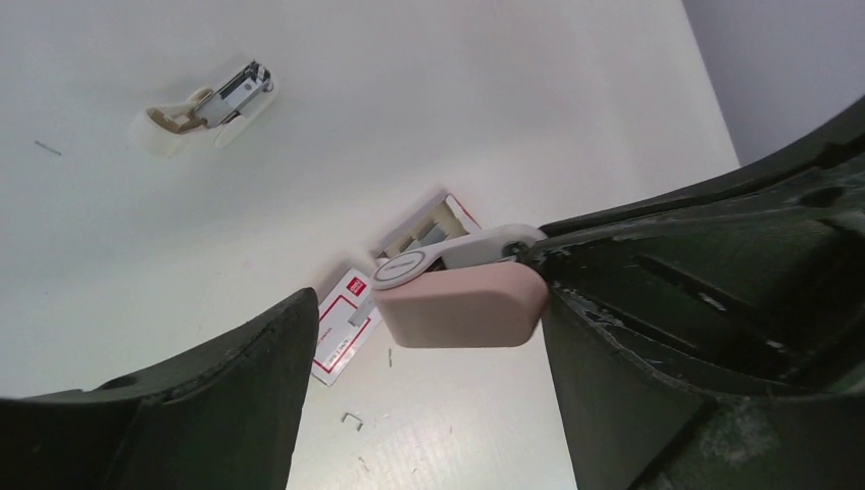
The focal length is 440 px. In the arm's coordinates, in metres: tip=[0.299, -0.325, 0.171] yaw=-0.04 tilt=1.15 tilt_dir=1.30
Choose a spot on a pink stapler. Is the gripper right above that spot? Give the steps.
Pink stapler: pixel (459, 301)
Going straight down, the gripper lands at: (429, 299)
Error right in the picture ~ 0.001 m
Error up in the picture ~ -0.002 m
Picture right, in the arm's axes = (cos(yaw), sin(yaw)) = (cos(-0.04), sin(-0.04)) = (0.999, -0.040)
Picture up, in the arm's axes = (-sin(yaw), cos(yaw)) = (0.040, 0.999)
Move = error right * picture right + error up * picture up = 0.001 * (0.999, -0.040) + (-0.002) * (0.040, 0.999) = (0.001, -0.002) m
Goal = tip + move = (0.299, -0.325) + (0.001, -0.002) = (0.300, -0.327) m
Distance to move = sqrt(0.001**2 + (-0.002)**2) = 0.002 m
Lined up (within 0.02 m)? 0.002 < 0.02, so yes
